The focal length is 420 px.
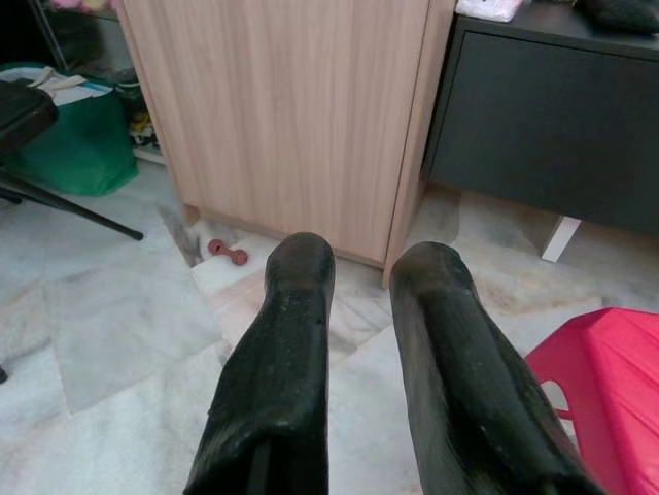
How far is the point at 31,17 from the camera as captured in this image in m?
1.080

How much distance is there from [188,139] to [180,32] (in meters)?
0.226

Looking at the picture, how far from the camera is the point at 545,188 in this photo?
2.799 ft

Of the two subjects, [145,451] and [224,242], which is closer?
[145,451]

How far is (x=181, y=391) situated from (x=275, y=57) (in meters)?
0.639

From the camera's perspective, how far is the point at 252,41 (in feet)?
2.255

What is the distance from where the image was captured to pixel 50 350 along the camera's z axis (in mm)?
854

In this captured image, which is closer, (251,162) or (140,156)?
(251,162)

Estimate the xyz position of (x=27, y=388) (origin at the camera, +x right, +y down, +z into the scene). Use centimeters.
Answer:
(-59.2, 27.5, 80.0)

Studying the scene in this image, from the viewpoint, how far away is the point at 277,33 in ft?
2.172

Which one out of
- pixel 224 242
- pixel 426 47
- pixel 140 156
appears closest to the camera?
pixel 426 47

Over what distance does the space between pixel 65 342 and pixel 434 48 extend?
2.972ft

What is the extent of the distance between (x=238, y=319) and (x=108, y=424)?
0.307m

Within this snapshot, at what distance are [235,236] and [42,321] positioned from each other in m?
0.459

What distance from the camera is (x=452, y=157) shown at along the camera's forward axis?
87.6 cm

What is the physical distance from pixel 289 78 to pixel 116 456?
0.721m

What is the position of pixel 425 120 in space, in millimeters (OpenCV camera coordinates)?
(172, -232, 765)

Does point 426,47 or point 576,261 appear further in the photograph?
point 576,261

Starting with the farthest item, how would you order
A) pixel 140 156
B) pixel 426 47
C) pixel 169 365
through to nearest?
pixel 140 156, pixel 169 365, pixel 426 47

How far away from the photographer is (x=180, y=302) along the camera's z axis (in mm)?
942

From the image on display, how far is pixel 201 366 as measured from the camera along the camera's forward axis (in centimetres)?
83.9

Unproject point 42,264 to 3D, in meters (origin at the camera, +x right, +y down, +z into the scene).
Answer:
(-0.705, 0.045, 1.003)

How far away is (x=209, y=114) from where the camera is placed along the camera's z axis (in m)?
0.825
